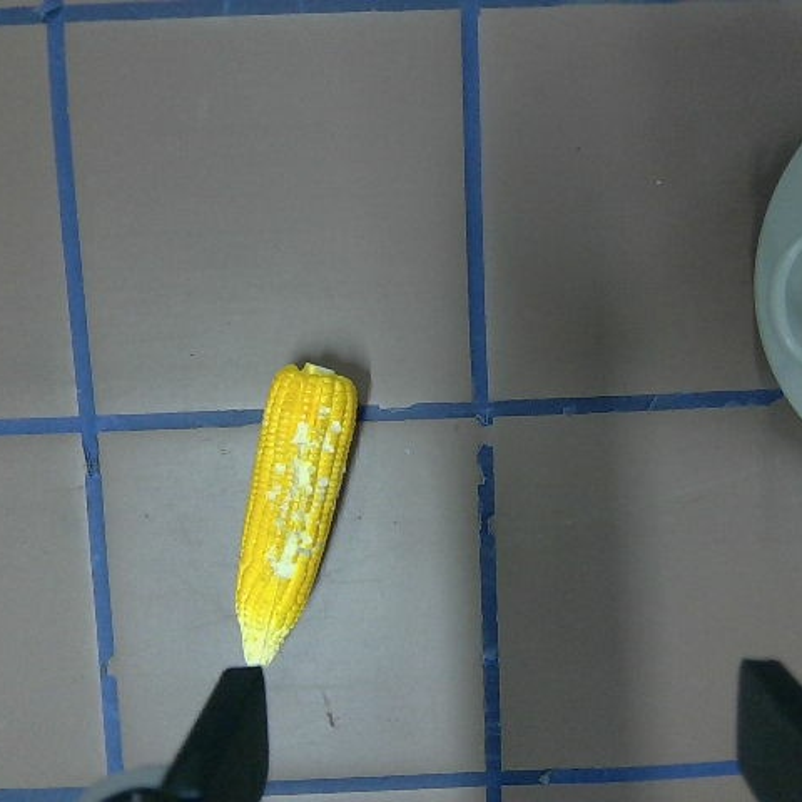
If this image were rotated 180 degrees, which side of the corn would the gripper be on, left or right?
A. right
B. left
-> B. left
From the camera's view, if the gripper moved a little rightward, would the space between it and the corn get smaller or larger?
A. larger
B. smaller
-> A. larger
